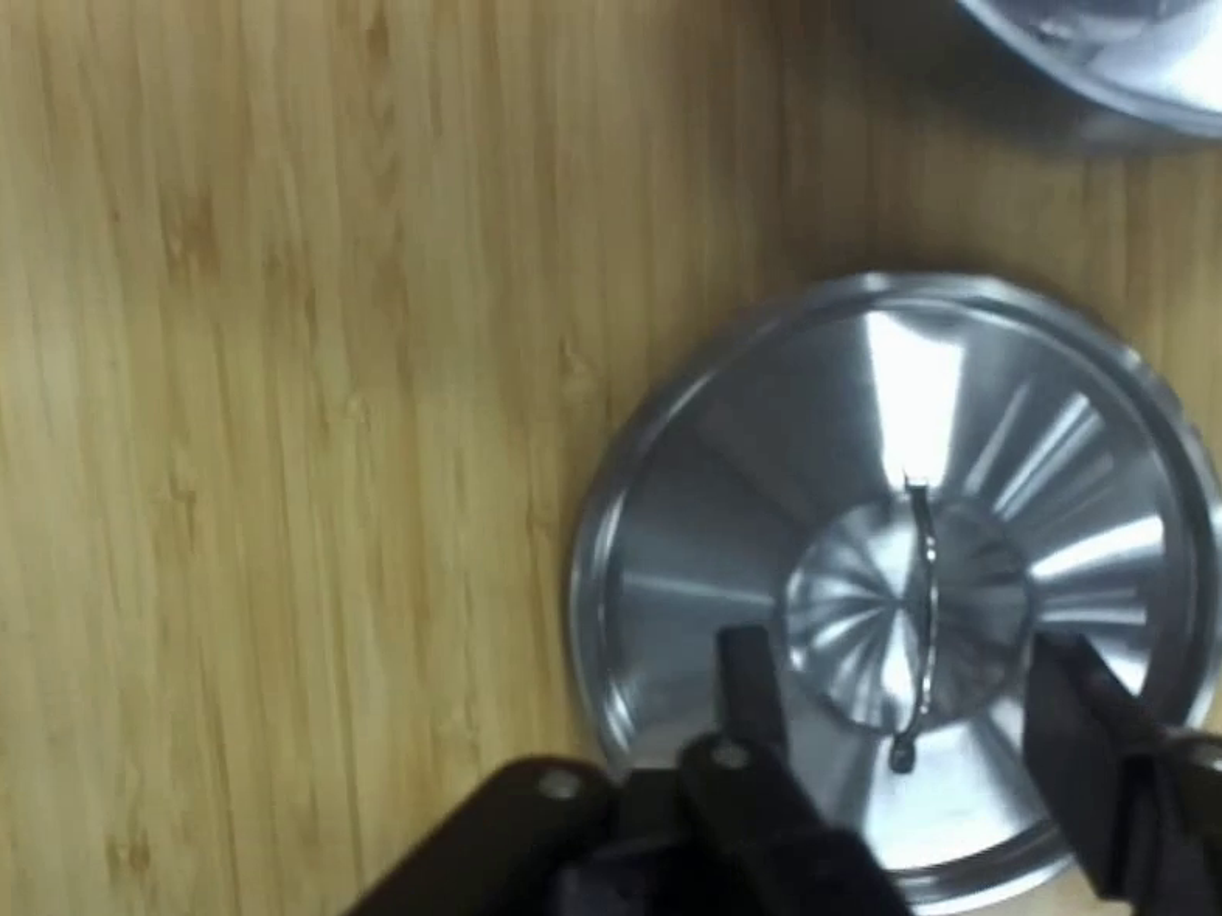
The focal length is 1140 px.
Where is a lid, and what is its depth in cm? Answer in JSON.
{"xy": [691, 513], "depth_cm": 20.5}
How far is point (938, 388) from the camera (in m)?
0.203
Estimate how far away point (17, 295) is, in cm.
19.7
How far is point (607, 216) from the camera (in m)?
0.199
